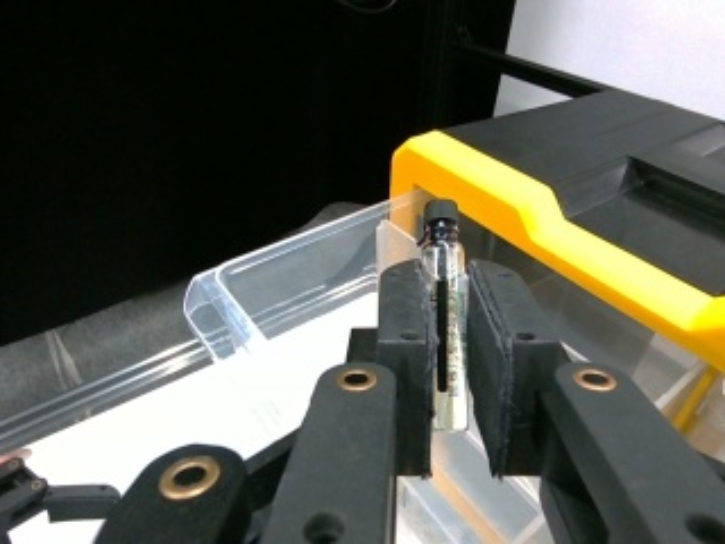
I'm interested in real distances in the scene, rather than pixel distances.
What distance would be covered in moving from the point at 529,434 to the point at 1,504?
334 millimetres

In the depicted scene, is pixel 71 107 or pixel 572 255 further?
pixel 71 107

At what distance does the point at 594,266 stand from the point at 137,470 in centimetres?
41.9

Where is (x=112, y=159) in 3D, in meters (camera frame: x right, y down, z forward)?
(-0.540, -0.243, 1.109)

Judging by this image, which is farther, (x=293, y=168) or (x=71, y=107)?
(x=293, y=168)

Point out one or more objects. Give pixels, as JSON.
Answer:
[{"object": "black screw cap", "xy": [440, 211]}]

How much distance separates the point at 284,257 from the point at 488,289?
3.87 inches

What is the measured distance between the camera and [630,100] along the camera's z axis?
24.0 centimetres

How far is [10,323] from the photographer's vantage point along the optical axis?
120.1cm

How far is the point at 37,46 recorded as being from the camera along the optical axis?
0.935 metres

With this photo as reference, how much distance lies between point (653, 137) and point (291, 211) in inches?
50.34

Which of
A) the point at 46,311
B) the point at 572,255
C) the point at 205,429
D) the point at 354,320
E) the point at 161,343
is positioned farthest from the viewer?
the point at 161,343

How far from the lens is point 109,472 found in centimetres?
42.3

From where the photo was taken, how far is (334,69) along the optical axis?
1.263m

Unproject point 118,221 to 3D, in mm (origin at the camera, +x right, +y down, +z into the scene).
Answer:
(-566, -119, 1194)

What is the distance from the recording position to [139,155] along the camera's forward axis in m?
1.133

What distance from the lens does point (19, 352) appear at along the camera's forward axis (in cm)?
134.4

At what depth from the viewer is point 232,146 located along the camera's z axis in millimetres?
1230
